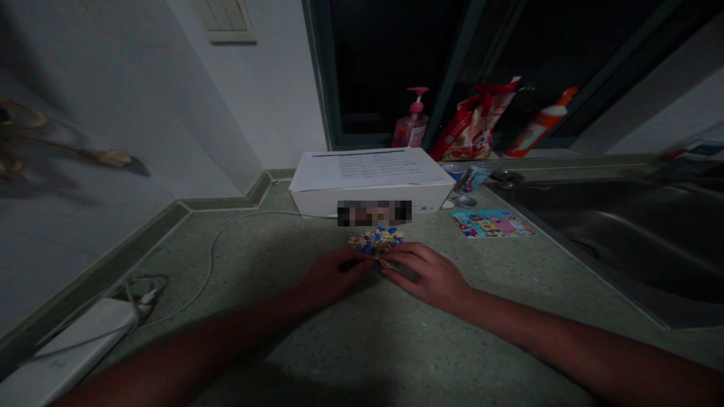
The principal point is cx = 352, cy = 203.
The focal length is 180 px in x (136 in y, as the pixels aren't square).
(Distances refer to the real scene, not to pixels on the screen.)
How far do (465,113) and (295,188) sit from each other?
1.795 ft

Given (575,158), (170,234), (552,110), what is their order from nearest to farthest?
1. (170,234)
2. (552,110)
3. (575,158)

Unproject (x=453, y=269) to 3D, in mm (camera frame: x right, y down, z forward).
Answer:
(146, 127, 253)

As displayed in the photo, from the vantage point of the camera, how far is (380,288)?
12.00 inches

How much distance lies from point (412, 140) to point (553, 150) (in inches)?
22.61

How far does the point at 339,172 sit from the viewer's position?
0.405 m

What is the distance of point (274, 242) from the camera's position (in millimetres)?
389

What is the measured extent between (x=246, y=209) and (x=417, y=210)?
0.452m

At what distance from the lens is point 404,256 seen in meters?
0.255

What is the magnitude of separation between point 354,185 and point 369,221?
11.4 cm

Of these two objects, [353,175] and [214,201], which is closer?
[353,175]

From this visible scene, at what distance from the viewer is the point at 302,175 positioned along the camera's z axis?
399 millimetres

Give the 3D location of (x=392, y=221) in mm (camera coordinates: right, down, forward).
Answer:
(92, 58, 401)

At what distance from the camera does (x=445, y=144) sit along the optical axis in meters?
0.551

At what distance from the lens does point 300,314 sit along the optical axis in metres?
0.246

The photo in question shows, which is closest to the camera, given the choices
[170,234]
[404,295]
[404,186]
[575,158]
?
[404,295]

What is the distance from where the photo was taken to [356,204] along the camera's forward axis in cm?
39.8

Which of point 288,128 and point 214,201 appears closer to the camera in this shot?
point 214,201

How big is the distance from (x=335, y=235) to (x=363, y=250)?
7.9 centimetres

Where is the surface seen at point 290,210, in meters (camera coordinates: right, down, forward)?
(-0.169, 0.027, 0.478)

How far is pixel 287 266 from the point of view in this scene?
340mm

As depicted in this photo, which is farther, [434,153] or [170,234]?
[434,153]

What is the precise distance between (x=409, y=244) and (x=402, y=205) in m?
0.153
